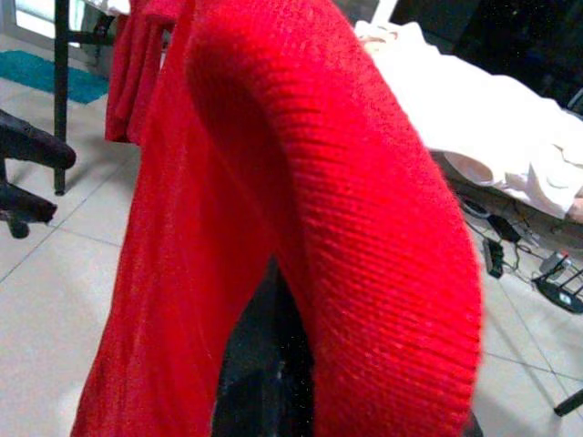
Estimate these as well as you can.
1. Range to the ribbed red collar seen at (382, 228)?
5.6 cm
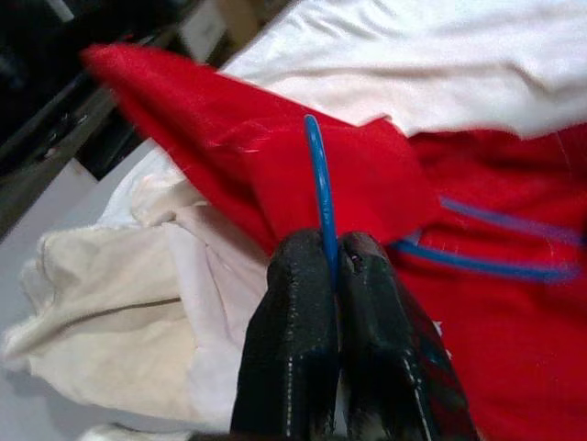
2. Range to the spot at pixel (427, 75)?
37.1 cm
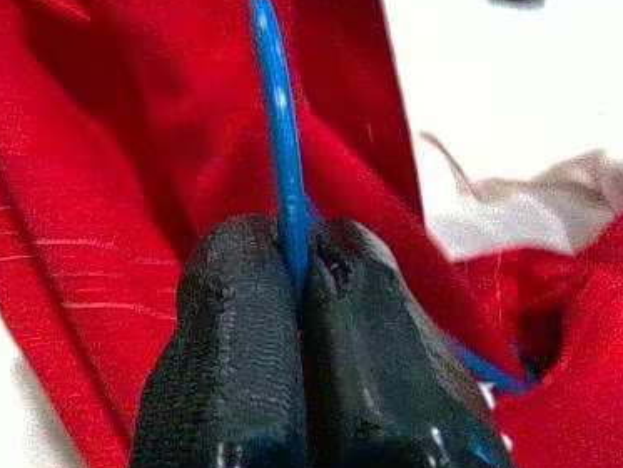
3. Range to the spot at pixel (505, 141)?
35.1 cm
